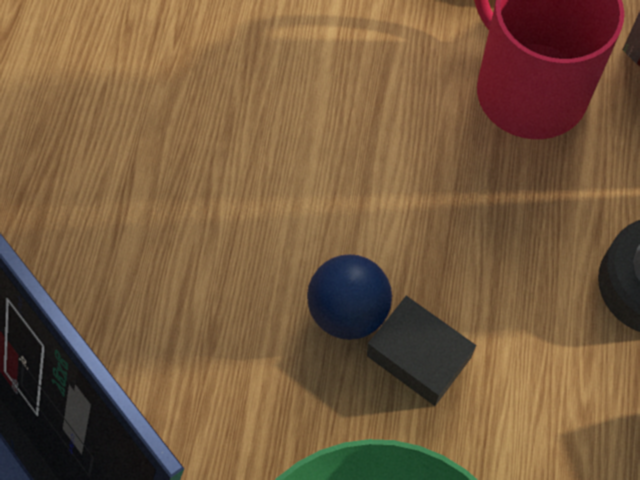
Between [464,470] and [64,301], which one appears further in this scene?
[64,301]

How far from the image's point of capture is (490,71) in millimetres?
710

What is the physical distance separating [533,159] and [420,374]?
0.644 feet

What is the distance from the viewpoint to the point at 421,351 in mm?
649

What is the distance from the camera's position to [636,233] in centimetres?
67.3

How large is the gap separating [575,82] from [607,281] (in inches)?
5.34

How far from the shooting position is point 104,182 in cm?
73.5

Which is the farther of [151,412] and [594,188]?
[594,188]

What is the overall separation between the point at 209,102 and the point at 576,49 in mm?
280

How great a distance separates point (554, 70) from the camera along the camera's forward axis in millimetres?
659

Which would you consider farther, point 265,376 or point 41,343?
point 265,376

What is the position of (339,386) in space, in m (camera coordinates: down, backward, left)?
(0.098, -0.671, -0.013)

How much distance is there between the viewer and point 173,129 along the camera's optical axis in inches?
29.61

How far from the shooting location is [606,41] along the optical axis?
2.291ft

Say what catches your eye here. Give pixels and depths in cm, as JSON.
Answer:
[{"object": "ball", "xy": [349, 297], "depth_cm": 63.8}]

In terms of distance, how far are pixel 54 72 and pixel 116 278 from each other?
0.598ft

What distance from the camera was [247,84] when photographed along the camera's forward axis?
76.7cm

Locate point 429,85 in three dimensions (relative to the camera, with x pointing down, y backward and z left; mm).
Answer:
(-118, -763, -84)
